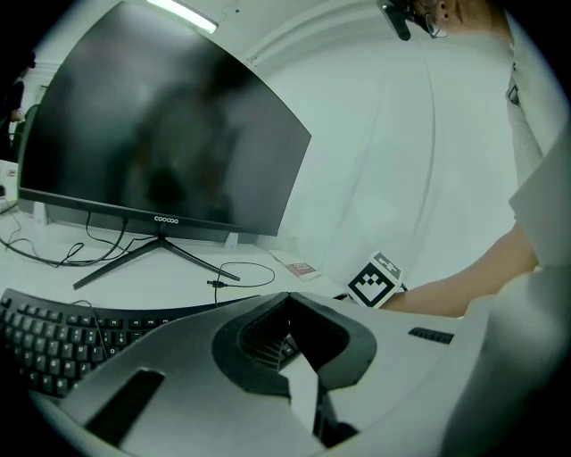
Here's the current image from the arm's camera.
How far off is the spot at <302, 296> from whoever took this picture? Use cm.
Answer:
Somewhere near 9.7 centimetres.
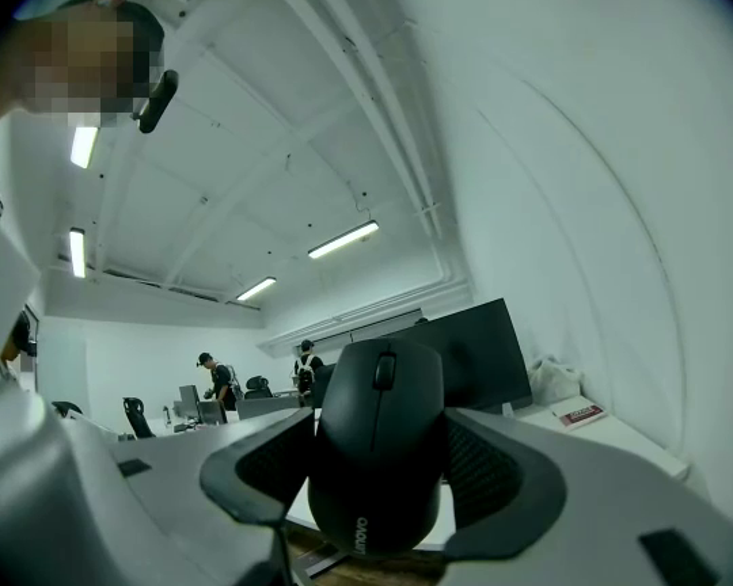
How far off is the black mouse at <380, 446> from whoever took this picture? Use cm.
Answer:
Somewhere near 7.9 centimetres.
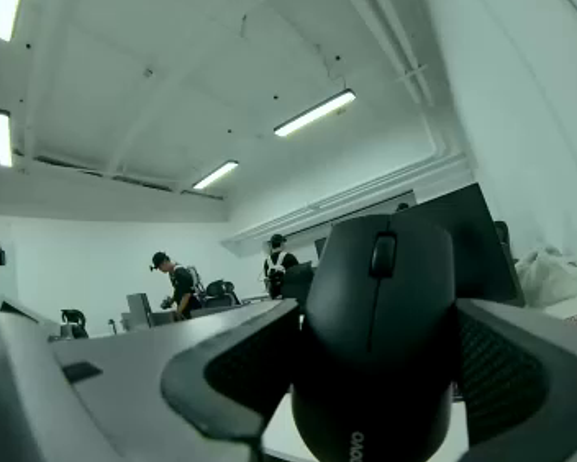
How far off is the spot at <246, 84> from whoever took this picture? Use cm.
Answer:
Somewhere near 279.1 centimetres.
